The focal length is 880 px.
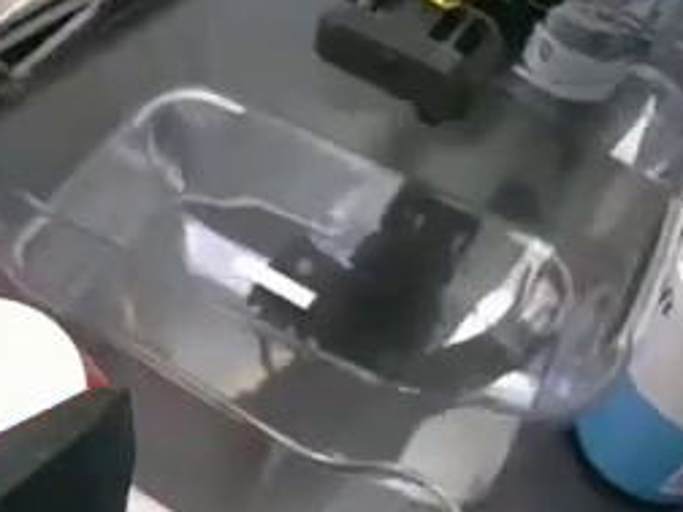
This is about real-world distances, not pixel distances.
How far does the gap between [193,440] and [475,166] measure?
20.8cm

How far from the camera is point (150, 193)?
41.2cm

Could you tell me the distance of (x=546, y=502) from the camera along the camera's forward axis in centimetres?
34.0

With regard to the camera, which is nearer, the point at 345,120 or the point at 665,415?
the point at 665,415

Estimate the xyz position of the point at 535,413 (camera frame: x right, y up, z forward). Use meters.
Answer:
(0.081, -0.066, 0.365)

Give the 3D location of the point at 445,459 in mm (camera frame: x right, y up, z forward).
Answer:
(42, -81, 346)

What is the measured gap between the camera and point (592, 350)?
15.33 inches

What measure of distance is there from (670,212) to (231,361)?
0.237 meters

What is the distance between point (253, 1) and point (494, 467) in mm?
308

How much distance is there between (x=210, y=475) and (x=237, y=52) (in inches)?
9.79

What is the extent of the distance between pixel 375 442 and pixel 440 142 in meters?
0.179

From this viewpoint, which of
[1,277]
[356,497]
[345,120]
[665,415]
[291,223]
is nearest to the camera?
[665,415]

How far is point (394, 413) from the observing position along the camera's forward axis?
35.7 cm

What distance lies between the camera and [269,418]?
0.347 m

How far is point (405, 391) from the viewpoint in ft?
1.191

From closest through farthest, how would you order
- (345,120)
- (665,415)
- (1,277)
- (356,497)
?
(665,415)
(356,497)
(1,277)
(345,120)

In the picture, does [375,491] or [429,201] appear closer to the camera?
[375,491]

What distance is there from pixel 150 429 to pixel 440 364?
0.403ft

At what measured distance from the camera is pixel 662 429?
11.67 inches

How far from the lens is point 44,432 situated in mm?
90

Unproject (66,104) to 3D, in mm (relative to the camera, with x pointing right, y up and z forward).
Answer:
(-136, 75, 440)

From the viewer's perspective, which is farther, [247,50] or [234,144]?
[247,50]

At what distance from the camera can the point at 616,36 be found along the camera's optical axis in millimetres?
457
